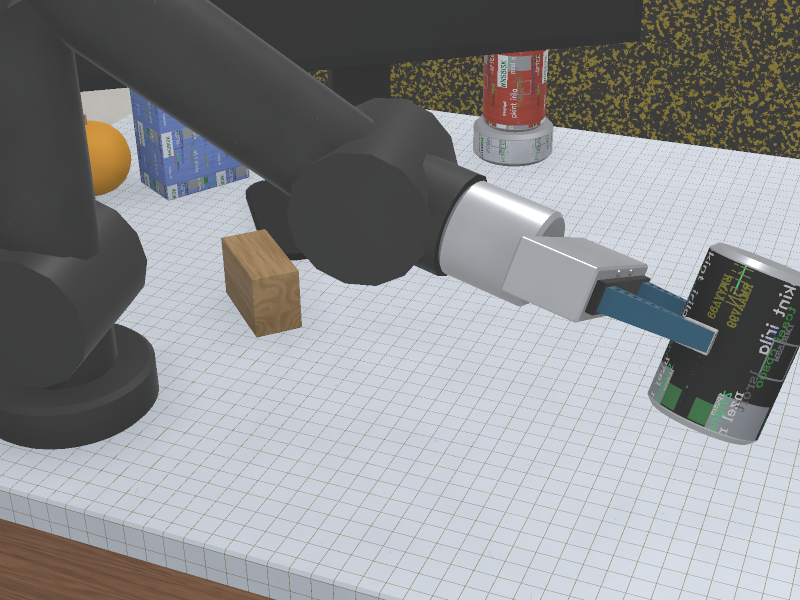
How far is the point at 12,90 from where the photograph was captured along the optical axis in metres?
0.77

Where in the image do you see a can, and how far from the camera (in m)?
(739, 350), 0.745 m

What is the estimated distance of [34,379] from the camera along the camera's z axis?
849 millimetres

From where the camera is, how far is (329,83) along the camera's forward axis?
3.799 feet

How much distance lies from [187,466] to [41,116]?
0.25 meters

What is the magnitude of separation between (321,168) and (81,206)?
0.16 metres

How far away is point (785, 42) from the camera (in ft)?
4.36

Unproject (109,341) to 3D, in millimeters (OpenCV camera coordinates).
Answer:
(-208, 30, 887)

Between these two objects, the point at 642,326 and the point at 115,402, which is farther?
the point at 115,402

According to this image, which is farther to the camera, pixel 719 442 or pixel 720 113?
pixel 720 113

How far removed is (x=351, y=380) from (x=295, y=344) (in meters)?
0.07

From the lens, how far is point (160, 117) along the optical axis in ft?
3.92

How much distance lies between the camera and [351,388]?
3.057 feet

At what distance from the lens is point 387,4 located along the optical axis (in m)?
1.11

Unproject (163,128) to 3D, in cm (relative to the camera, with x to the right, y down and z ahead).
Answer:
(-23.0, -16.6, 120.2)

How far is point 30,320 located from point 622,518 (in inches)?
16.15

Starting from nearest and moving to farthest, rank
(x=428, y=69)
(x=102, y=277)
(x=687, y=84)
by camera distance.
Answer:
(x=102, y=277) < (x=687, y=84) < (x=428, y=69)

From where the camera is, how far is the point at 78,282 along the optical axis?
2.706ft
